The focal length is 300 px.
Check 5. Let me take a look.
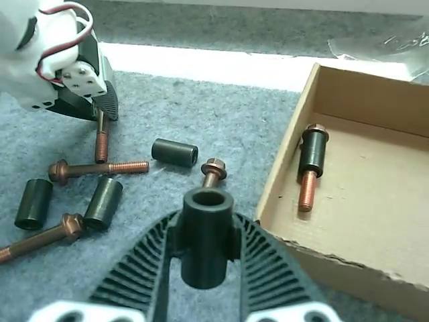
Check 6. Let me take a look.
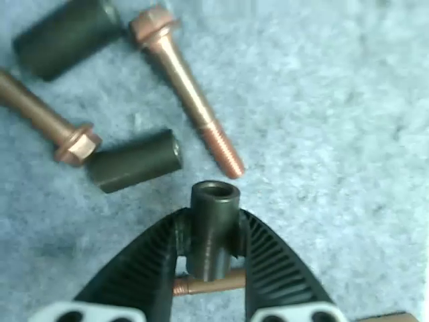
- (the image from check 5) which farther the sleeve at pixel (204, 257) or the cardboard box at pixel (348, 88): The cardboard box
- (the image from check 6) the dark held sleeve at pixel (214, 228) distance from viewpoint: 10.8 cm
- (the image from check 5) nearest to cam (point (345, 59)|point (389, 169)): Point (389, 169)
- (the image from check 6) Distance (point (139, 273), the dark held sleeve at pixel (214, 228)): 3.1 cm
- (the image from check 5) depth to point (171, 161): 24.6 cm
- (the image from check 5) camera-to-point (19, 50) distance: 17.5 cm
